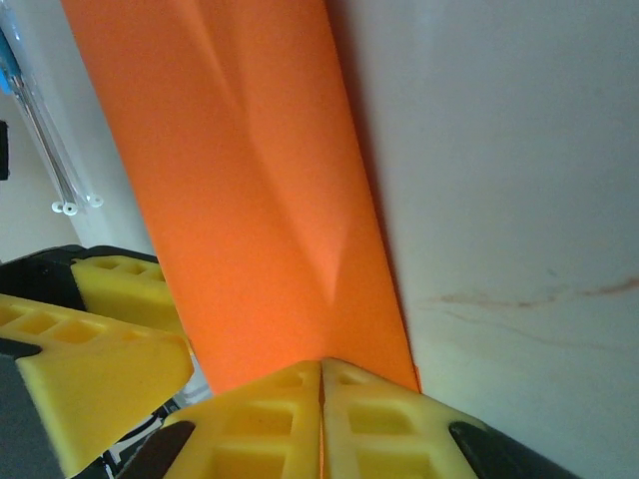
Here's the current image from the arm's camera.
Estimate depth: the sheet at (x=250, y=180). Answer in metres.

0.078 m

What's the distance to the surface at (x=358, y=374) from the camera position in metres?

0.081 m

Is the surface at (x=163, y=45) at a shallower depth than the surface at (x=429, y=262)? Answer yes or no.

No

